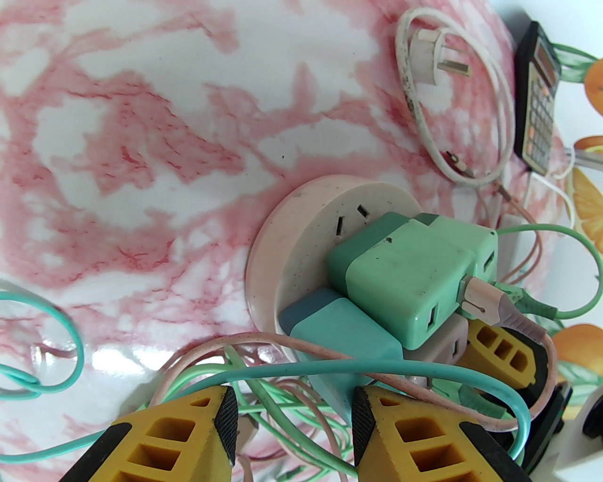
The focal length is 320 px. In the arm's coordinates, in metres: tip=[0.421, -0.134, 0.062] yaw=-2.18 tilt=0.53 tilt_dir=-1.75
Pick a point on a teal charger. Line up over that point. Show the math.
Teal charger: at (338, 334)
Where the gripper would land: (214, 312)
Error right in the picture ~ 0.026 m
Error up in the picture ~ 0.011 m (measured in the arm's xy plane; from this camera angle, the point appears below the landing spot)
Picture right, in the arm's axes = (cos(yaw), sin(yaw)) = (cos(-2.18), sin(-2.18)) = (-0.572, -0.820)
Picture up, in the arm's axes = (-sin(yaw), cos(yaw)) = (0.820, -0.572)
Move = error right * picture right + error up * picture up = 0.026 * (-0.572, -0.820) + 0.011 * (0.820, -0.572) = (-0.006, -0.028) m
Goal = tip + move = (0.421, -0.134) + (-0.006, -0.028) = (0.415, -0.162) m
Length of the move = sqrt((-0.006)**2 + (-0.028)**2) = 0.029 m
Already lined up (within 0.02 m)? 0.029 >= 0.02, so no
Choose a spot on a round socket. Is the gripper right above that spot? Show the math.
Round socket: at (302, 221)
Where the gripper would land: (214, 312)
Error right in the picture ~ 0.028 m
Error up in the picture ~ 0.044 m
Picture right, in the arm's axes = (cos(yaw), sin(yaw)) = (cos(-2.18), sin(-2.18)) = (-0.572, -0.820)
Picture up, in the arm's axes = (-sin(yaw), cos(yaw)) = (0.820, -0.572)
Move = error right * picture right + error up * picture up = 0.028 * (-0.572, -0.820) + 0.044 * (0.820, -0.572) = (0.020, -0.048) m
Goal = tip + move = (0.421, -0.134) + (0.020, -0.048) = (0.441, -0.182) m
Length of the move = sqrt(0.020**2 + (-0.048)**2) = 0.052 m
Lined up (within 0.02 m)? 0.052 >= 0.02, so no
